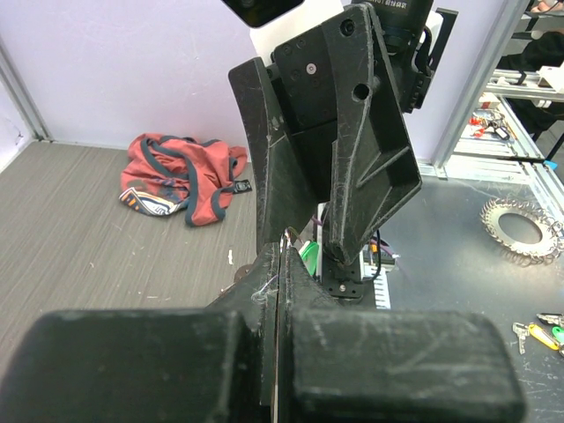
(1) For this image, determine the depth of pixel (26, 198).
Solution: About 714 mm.
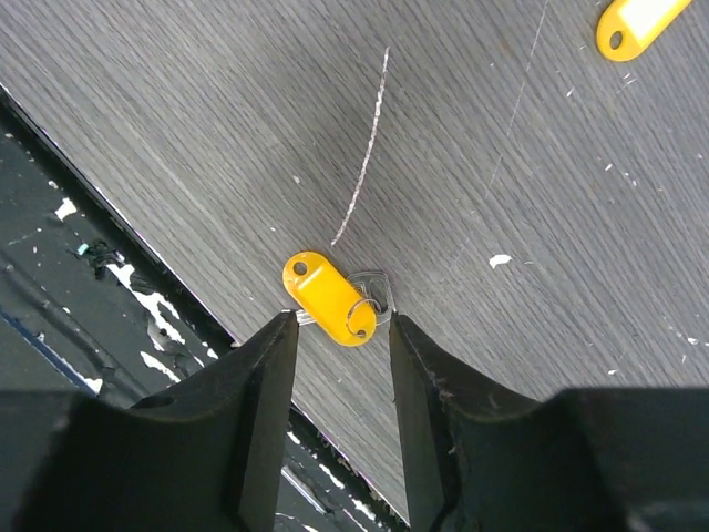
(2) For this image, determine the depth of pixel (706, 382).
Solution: About 204 mm.
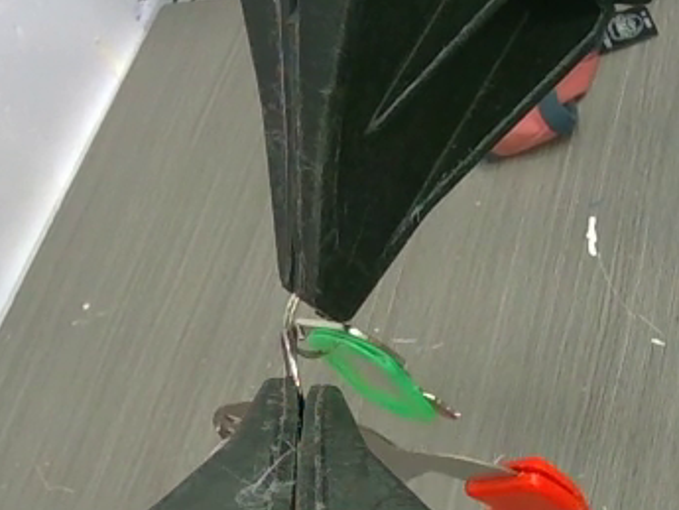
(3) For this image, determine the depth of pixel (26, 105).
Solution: About 805 mm.
